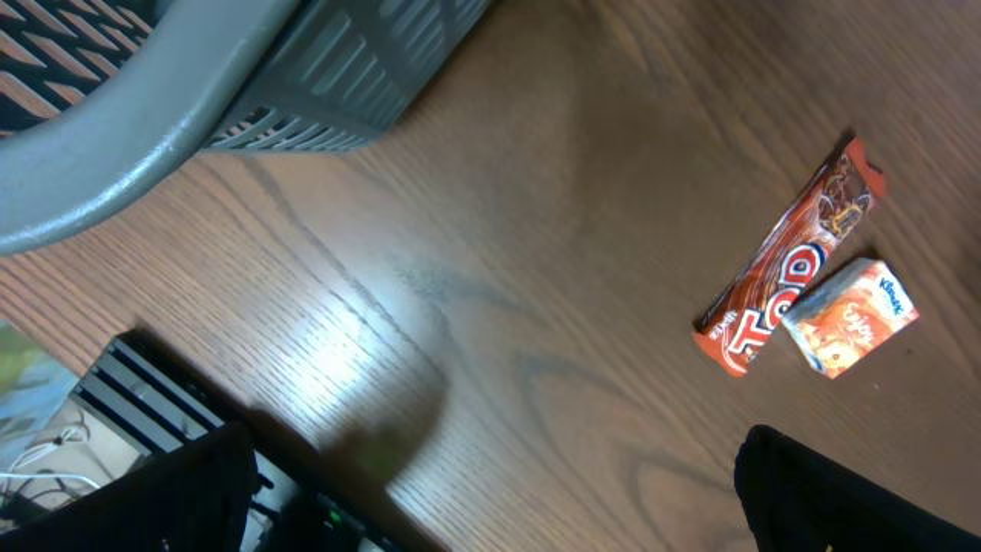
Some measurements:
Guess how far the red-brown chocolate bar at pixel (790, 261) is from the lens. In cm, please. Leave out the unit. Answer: 34.2
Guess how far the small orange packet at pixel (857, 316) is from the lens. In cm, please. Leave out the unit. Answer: 33.3
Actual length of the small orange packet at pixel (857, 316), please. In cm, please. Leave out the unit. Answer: 7.8
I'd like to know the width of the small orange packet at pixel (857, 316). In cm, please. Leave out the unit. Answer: 5.3
